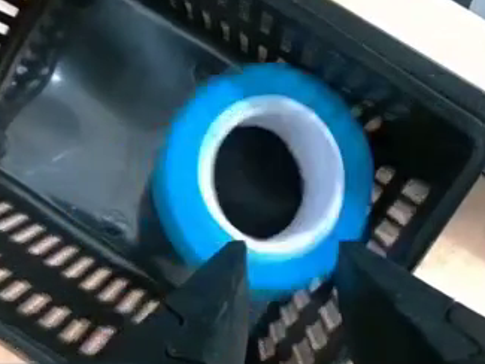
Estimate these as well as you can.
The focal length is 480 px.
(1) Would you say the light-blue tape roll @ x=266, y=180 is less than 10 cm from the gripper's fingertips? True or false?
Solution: true
